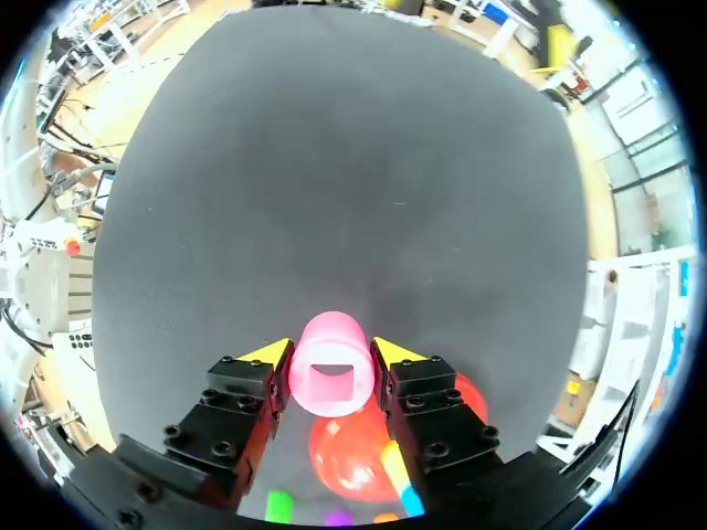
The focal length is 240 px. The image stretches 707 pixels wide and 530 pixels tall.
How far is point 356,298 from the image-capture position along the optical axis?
0.569 feet

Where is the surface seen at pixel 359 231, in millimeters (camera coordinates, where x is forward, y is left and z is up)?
(177, -15, 20)

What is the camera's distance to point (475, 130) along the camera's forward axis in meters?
0.190

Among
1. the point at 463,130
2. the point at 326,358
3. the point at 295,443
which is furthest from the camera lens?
the point at 463,130

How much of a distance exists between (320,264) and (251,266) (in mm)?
54

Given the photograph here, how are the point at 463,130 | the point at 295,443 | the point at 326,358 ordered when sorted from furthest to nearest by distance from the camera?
the point at 463,130 → the point at 295,443 → the point at 326,358

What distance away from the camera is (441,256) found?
0.179 meters

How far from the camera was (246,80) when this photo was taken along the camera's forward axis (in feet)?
0.596

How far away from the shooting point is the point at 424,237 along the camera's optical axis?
0.180m

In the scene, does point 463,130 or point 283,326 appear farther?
point 463,130

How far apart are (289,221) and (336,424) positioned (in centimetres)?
16.1

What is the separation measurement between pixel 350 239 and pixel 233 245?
0.092 metres

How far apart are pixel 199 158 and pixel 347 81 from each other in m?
0.163

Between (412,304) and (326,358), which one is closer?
(326,358)

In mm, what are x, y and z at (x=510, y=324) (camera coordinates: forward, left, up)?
(180, -170, -66)

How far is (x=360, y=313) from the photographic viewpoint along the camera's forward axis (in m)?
0.173

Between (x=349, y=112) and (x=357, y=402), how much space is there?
0.217m

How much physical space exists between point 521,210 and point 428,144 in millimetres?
124

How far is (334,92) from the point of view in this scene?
184 mm

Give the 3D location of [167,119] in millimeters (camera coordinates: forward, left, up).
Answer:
(174, 195, 156)

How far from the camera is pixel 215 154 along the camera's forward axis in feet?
0.572

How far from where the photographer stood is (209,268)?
0.168 metres
